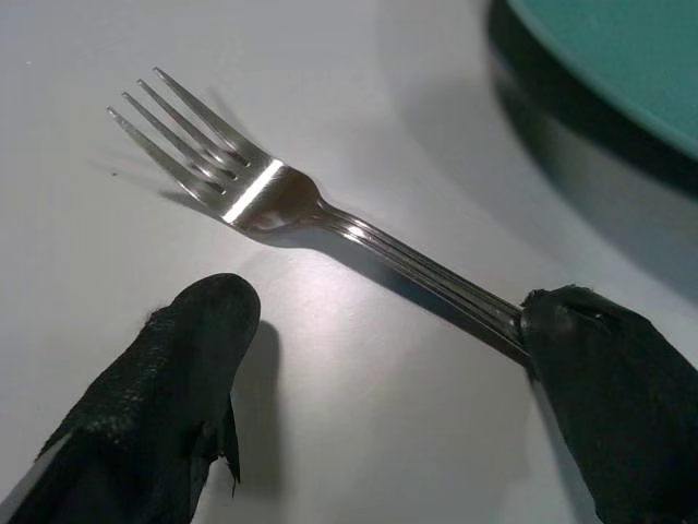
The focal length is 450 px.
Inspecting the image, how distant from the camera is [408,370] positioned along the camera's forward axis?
0.105m

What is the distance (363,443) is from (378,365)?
0.018m

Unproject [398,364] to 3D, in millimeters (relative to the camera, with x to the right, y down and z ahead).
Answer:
(11, 24, 106)

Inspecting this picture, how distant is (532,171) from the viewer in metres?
0.120

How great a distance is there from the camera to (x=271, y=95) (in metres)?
0.134

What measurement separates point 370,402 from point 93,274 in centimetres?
7.9

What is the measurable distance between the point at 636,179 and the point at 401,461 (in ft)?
0.306

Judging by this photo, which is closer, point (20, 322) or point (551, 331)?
point (551, 331)

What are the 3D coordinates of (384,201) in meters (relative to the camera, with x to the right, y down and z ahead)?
(0.009, -0.017, 0.121)

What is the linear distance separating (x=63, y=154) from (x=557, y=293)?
0.139 metres

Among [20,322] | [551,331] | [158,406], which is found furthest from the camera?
[20,322]

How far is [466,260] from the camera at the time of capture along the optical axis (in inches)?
4.46

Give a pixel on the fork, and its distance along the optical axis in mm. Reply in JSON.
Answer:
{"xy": [327, 224], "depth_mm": 110}

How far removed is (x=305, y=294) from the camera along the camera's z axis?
114mm

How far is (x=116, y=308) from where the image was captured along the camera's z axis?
113mm

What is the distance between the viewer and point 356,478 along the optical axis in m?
0.097

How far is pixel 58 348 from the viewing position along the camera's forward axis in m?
0.110

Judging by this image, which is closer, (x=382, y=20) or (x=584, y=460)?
(x=584, y=460)
